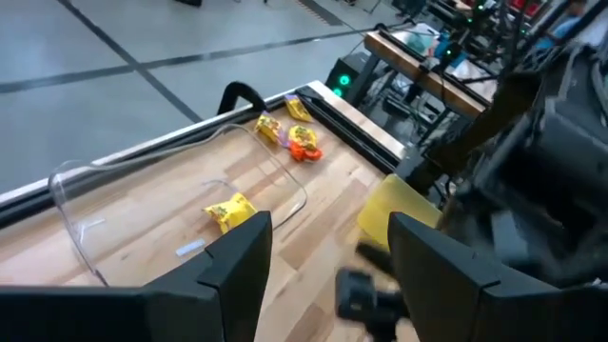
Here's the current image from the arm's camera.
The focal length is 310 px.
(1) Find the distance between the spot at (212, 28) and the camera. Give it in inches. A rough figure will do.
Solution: approx. 118 in
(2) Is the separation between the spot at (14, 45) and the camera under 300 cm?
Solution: yep
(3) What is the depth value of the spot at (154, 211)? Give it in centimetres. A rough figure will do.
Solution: approx. 43 cm
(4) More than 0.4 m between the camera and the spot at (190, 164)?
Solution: yep
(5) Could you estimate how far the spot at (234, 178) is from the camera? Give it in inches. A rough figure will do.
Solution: approx. 21 in
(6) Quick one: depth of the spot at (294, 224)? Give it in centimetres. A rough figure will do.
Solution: approx. 52 cm
